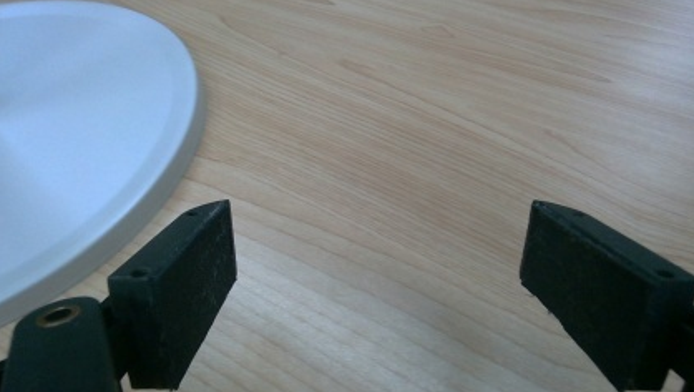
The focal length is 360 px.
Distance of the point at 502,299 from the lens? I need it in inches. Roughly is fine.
5 in
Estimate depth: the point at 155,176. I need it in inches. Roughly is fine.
6 in
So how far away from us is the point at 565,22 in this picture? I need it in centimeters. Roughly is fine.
23 cm
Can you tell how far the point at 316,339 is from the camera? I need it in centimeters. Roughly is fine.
13 cm
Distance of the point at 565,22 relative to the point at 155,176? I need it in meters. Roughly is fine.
0.26 m
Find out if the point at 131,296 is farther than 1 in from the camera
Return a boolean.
True
